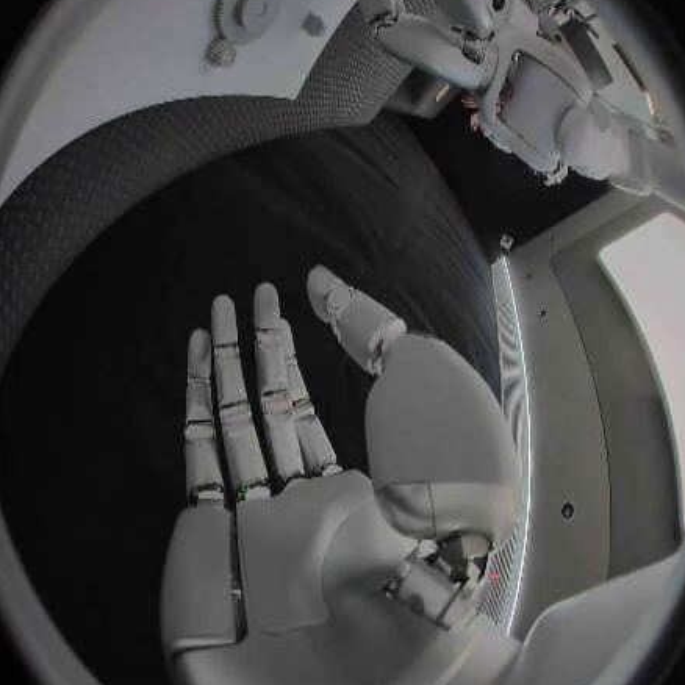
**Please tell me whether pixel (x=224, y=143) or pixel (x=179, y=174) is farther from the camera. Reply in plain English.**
From the camera's viewpoint, the farther of pixel (x=224, y=143) and pixel (x=179, y=174) is pixel (x=224, y=143).

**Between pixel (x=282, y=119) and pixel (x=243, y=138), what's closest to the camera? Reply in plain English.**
Comparing pixel (x=282, y=119) with pixel (x=243, y=138), the nearer to the camera is pixel (x=243, y=138).

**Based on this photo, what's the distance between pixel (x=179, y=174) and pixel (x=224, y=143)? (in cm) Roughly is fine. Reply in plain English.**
Between pixel (x=179, y=174) and pixel (x=224, y=143), the distance is 7 centimeters.

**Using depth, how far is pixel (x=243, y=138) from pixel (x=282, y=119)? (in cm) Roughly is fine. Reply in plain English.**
The segment joining pixel (x=243, y=138) and pixel (x=282, y=119) has a length of 7 centimeters.

